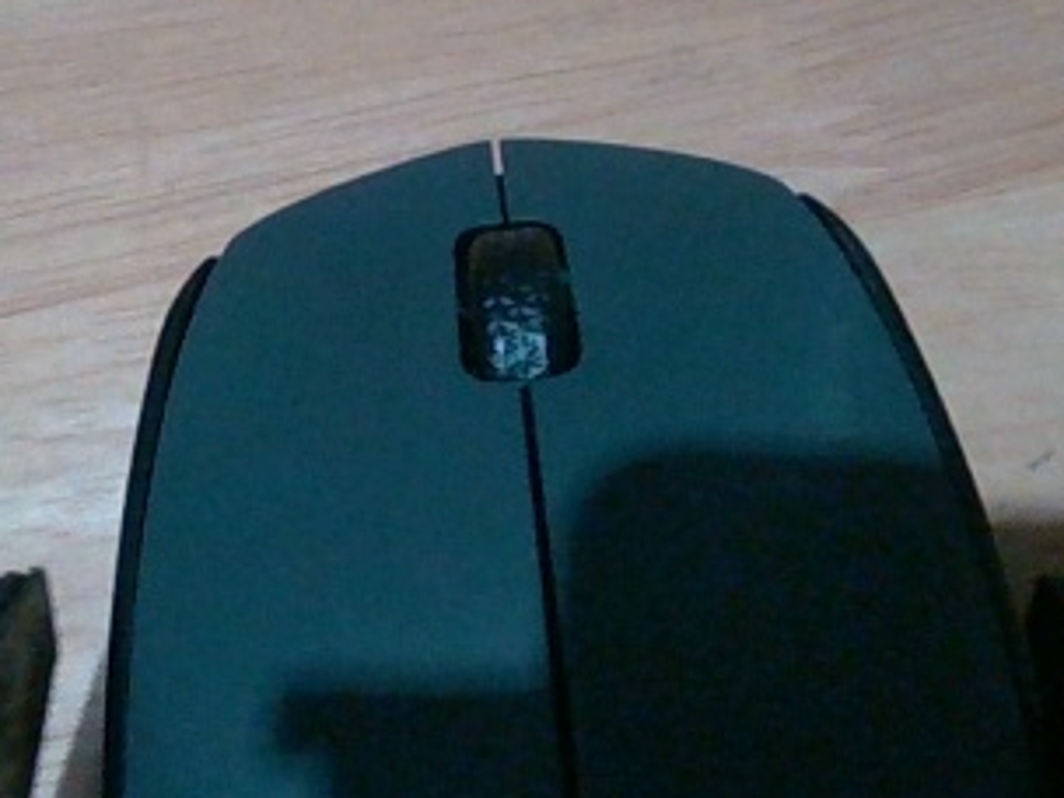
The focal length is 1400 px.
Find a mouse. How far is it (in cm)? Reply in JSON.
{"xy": [572, 747], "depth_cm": 7.9}
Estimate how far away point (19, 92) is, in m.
0.146
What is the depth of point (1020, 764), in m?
0.080
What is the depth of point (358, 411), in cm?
9.5
